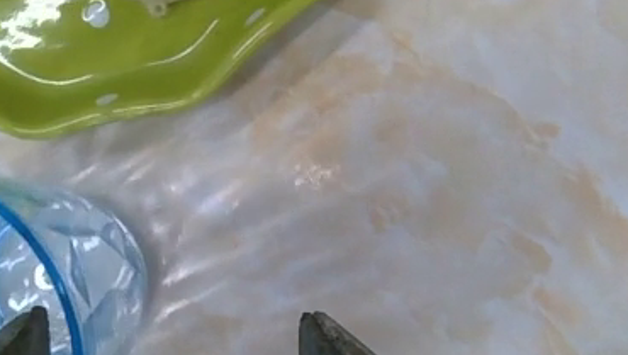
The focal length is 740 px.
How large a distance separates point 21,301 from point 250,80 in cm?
10.3

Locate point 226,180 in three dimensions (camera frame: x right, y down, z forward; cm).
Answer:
(-2.8, 0.1, 23.0)

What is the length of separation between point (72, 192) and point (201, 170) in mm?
44

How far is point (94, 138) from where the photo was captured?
0.232 meters

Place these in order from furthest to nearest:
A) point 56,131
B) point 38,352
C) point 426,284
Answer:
point 426,284, point 56,131, point 38,352

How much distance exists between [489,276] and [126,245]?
0.368 feet

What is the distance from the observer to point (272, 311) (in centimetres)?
23.1

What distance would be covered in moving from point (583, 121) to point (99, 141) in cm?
14.5

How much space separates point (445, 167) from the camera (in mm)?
227

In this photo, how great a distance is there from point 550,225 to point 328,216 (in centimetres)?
6.4

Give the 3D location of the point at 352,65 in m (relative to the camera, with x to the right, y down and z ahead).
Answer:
(0.010, -0.033, 0.227)

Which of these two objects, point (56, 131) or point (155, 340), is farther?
point (155, 340)

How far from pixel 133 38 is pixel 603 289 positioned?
0.156 metres

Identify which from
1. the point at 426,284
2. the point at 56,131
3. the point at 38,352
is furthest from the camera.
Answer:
the point at 426,284

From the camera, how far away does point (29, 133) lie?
20.8 cm

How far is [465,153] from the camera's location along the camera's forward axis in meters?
0.227

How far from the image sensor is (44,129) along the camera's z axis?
20.8 centimetres

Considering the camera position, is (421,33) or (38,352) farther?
(421,33)

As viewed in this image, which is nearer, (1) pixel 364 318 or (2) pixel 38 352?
(2) pixel 38 352

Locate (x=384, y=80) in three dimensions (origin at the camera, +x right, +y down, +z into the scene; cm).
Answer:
(2.0, -2.8, 22.7)

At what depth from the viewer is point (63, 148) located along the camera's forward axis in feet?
0.762

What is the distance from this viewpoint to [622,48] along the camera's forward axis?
22.3 centimetres

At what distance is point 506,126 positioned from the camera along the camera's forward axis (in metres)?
0.226
